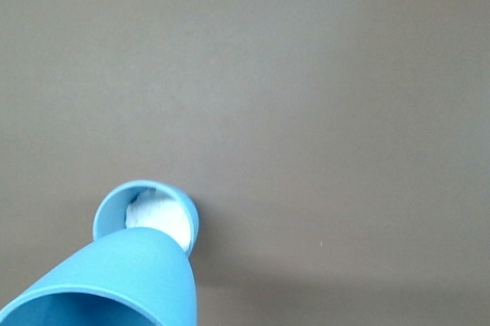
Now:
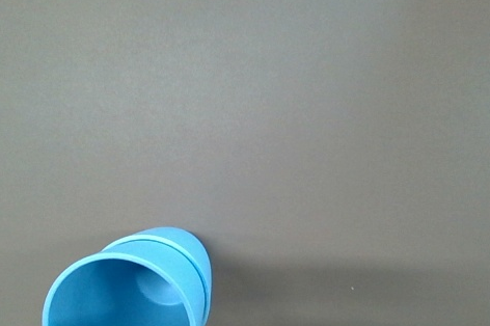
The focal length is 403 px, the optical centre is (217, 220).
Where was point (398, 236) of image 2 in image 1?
[360, 199]
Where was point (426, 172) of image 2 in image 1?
[384, 144]
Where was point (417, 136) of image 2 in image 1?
[376, 113]
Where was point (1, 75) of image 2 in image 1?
[26, 61]
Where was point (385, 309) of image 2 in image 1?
[349, 263]
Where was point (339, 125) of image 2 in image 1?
[310, 103]
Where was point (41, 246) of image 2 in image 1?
[57, 206]
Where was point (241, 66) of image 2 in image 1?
[227, 54]
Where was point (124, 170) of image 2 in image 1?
[127, 141]
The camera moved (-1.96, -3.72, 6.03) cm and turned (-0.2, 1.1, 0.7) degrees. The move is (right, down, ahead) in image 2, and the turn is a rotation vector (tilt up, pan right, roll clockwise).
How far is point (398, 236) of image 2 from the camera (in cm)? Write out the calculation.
Same point in image 1: (360, 199)
Lens distortion: small
With the camera's turn undone = (360, 199) rotated by (0.2, -1.1, -0.7) degrees = (351, 196)
Shift in x = 351 - 398 = -47 px
Pixels from centre = 351 - 217 = 134 px
Depth = (focal length * move right - pixels from centre * move ahead) / shift = (403 * (-1.96) - 134 * 6.03) / (-47) = (-789.88 - 808.02) / (-47) = -1597.9 / (-47) = 34.0 cm
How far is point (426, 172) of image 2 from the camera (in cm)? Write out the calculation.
Same point in image 1: (384, 144)
Lens distortion: small
With the camera's turn undone = (384, 144) rotated by (0.2, -1.1, -0.7) degrees = (374, 141)
Shift in x = 374 - 426 = -52 px
Pixels from centre = 374 - 217 = 157 px
Depth = (focal length * move right - pixels from centre * move ahead) / shift = (403 * (-1.96) - 157 * 6.03) / (-52) = (-789.88 - 946.71) / (-52) = -1736.59 / (-52) = 33.4 cm
